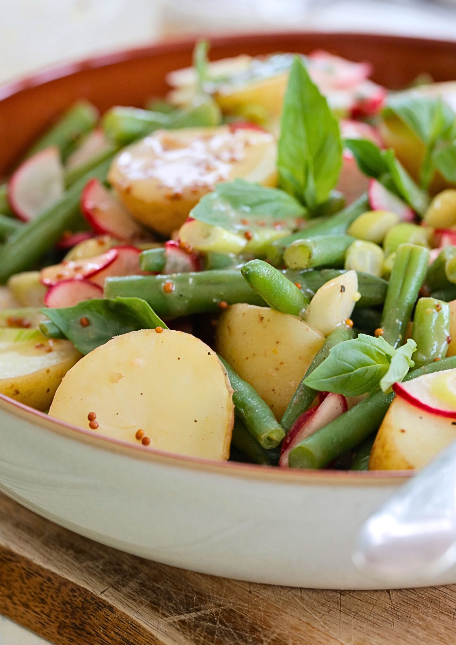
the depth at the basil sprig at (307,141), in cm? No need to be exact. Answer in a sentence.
In this image, the depth of the basil sprig at (307,141) is roughly 30 cm.
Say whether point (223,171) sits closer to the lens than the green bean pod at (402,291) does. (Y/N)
N
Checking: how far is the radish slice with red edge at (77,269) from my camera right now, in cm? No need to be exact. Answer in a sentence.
Relative to the camera, the radish slice with red edge at (77,269) sits at a depth of 30 cm.
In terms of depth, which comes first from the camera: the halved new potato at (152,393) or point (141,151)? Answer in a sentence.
When the halved new potato at (152,393) and point (141,151) are compared by distance to the camera, the closer is the halved new potato at (152,393).
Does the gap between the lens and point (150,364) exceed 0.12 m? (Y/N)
Y
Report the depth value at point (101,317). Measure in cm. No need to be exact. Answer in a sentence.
In this image, the depth of point (101,317) is roughly 27 cm.
